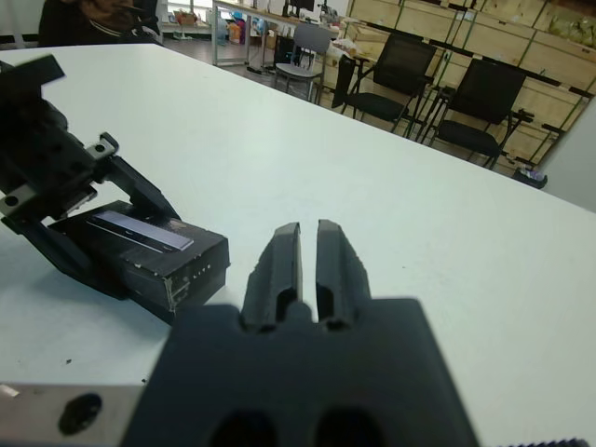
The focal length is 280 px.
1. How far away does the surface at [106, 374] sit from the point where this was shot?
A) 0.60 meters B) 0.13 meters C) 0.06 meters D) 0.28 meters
B
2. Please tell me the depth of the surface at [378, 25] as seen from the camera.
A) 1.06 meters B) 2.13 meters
B
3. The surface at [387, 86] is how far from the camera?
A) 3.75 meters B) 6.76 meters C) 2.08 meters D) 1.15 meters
C
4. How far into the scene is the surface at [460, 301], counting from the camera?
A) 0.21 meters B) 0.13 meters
A
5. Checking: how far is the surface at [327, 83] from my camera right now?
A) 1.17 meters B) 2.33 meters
B
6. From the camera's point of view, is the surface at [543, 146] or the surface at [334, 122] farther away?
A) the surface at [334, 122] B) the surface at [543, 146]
B
